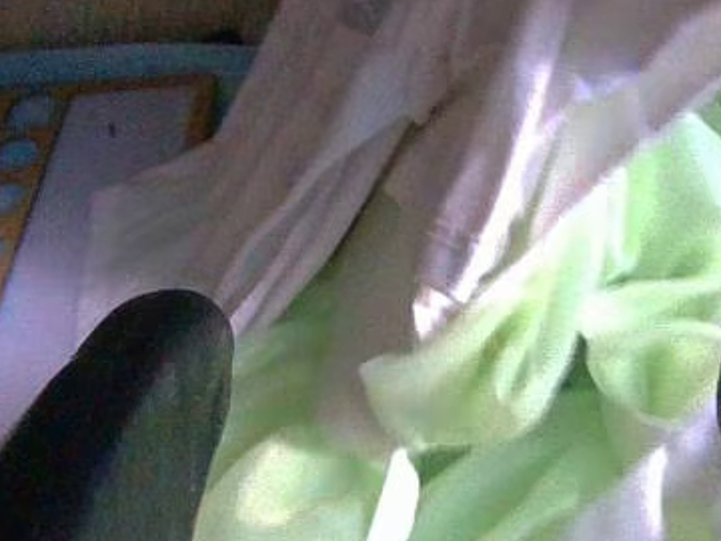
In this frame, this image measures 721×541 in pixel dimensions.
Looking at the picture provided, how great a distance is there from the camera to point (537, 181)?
0.20 meters

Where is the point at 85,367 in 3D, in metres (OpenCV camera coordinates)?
(-0.027, 0.009, 0.081)

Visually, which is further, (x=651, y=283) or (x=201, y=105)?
(x=201, y=105)

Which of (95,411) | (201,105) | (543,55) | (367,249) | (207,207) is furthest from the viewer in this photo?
(201,105)

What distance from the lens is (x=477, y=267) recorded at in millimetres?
206

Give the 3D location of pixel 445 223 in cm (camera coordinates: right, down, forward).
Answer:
(2.3, -1.2, 21.5)

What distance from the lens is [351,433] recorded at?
0.25 m

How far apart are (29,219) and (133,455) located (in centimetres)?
45.3

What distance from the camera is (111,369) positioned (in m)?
0.08

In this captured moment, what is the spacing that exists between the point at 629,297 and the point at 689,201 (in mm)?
28

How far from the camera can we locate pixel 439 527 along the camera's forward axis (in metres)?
0.26

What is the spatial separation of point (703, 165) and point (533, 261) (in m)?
0.05

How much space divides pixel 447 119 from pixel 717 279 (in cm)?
8.9

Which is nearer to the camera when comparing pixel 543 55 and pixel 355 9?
pixel 543 55

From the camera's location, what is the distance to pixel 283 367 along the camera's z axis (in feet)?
0.95

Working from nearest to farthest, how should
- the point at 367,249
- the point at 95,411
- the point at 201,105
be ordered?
the point at 95,411 < the point at 367,249 < the point at 201,105

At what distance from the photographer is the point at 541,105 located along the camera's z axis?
19.6cm

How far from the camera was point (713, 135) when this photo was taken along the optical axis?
0.19m

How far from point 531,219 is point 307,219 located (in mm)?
117

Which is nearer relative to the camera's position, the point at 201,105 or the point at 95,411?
the point at 95,411

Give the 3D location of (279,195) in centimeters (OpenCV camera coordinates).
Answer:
(-3.0, -2.8, 31.1)

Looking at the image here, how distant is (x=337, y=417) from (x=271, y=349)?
0.192 ft

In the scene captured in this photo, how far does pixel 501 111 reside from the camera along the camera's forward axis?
0.20 m
